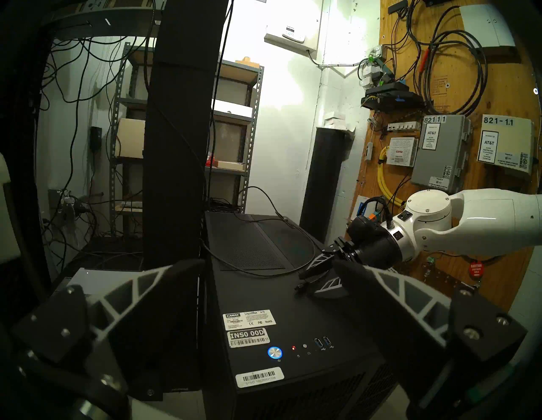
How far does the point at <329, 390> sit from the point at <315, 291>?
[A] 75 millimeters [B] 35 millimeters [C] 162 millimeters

C

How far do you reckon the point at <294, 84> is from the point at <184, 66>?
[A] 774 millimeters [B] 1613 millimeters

B

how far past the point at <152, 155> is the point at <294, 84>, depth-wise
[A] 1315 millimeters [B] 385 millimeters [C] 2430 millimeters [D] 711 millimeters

A

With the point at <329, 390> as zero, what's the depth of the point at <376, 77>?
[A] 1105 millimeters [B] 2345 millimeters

A

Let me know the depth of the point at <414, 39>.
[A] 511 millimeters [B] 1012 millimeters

B

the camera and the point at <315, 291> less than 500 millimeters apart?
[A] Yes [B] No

A

